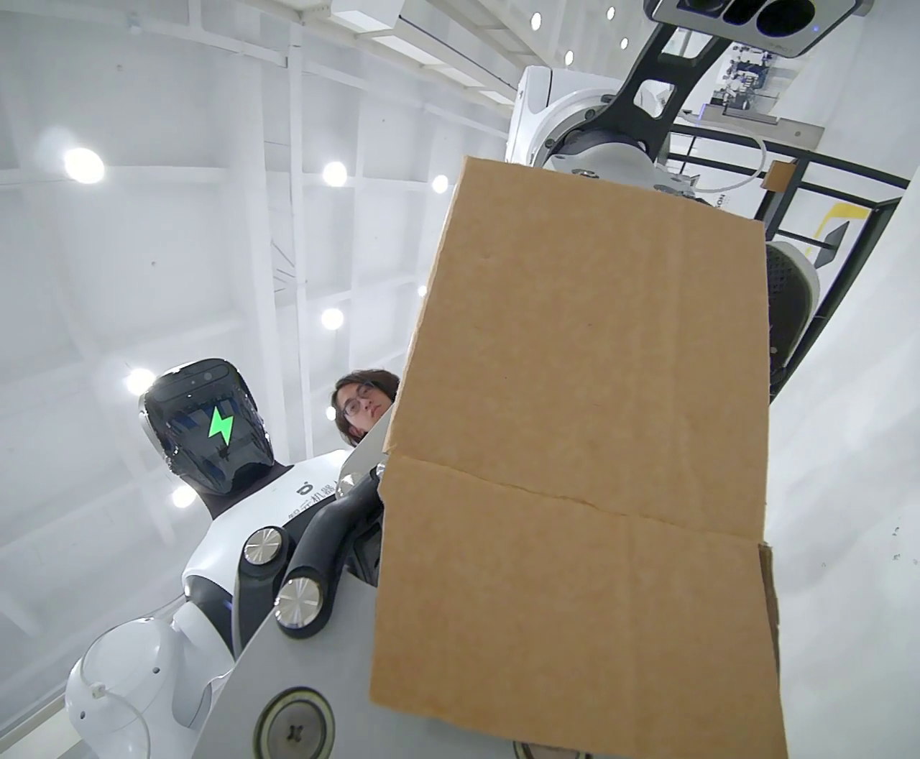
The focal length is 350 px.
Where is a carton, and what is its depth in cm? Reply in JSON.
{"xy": [576, 565], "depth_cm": 5.3}
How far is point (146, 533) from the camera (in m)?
3.464
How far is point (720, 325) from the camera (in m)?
0.066
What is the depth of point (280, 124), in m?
2.948
